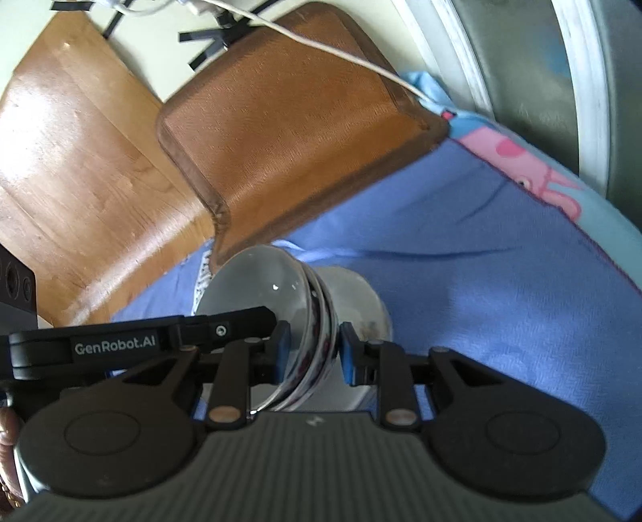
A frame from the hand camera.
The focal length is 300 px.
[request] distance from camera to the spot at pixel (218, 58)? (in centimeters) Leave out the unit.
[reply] 35.9
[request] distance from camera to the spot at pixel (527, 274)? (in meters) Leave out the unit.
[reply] 0.150
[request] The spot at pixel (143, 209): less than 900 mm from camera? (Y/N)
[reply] Y
